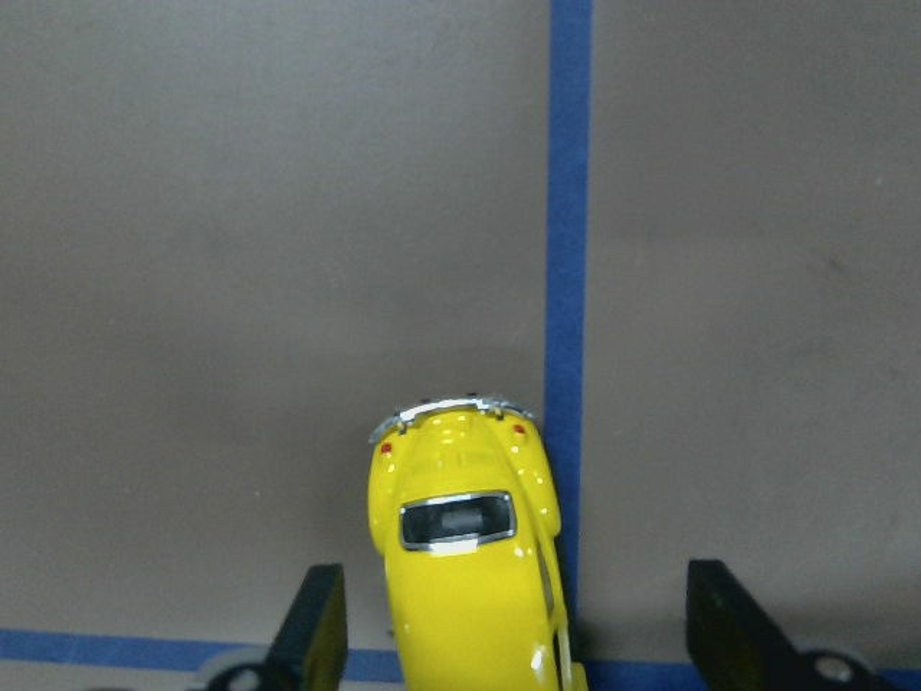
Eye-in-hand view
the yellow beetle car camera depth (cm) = 15
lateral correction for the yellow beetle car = left
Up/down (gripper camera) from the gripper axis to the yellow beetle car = up
